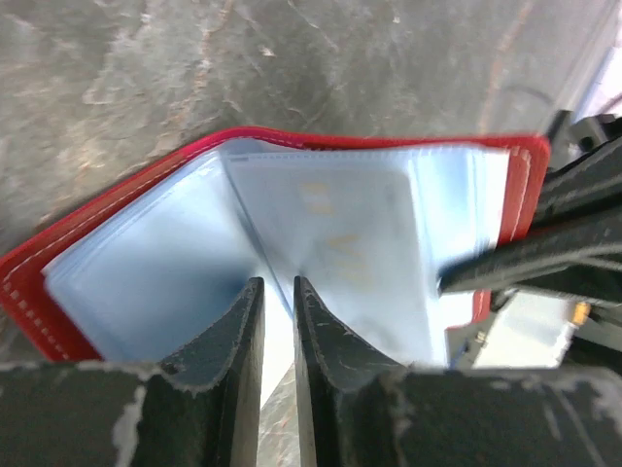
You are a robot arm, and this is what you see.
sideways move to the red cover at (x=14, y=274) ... left 61 millimeters
